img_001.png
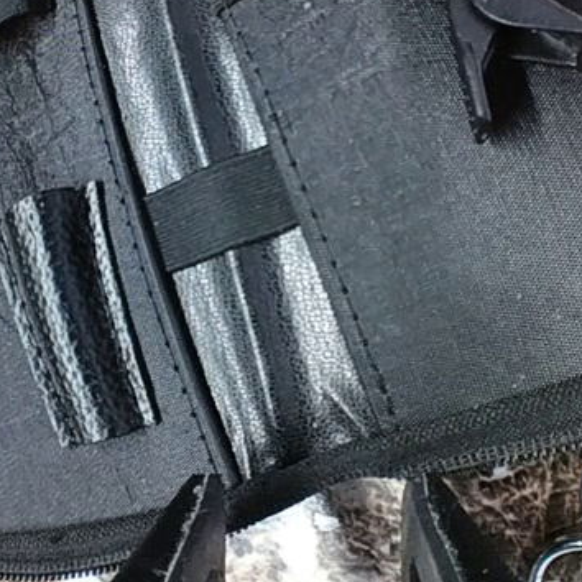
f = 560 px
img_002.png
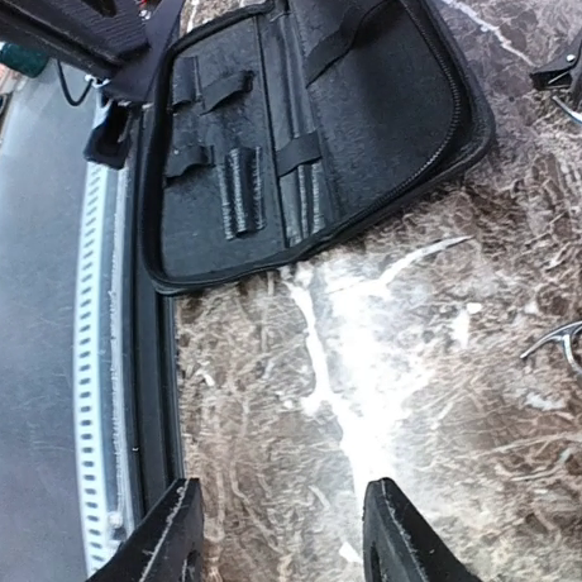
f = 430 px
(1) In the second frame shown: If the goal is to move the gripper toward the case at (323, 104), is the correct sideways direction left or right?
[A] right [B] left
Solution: A
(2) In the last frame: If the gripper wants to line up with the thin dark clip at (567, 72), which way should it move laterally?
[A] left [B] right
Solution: B
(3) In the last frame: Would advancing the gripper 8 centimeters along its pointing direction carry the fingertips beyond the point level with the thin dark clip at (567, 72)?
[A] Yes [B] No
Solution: B
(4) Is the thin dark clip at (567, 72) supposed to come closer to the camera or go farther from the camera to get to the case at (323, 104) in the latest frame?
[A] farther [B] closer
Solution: A
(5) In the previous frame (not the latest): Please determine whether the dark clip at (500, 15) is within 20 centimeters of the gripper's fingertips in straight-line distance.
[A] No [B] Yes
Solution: B
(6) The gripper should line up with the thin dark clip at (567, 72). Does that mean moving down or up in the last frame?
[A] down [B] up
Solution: B
